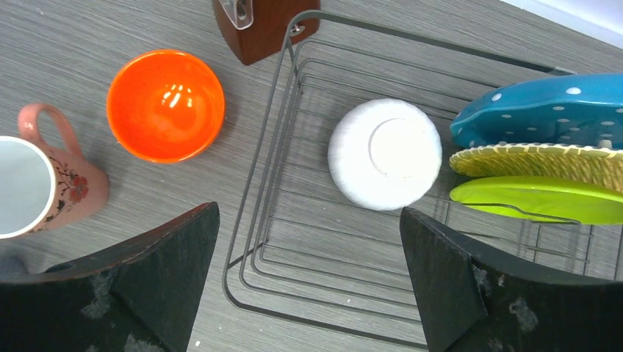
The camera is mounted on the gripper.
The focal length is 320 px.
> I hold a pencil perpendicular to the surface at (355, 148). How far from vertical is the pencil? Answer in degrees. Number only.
42
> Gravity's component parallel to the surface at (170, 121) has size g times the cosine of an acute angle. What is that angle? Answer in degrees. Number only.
88
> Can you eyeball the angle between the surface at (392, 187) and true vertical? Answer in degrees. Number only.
48
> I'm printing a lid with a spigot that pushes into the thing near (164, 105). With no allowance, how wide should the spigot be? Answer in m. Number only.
0.101
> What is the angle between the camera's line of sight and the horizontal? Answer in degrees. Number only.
85
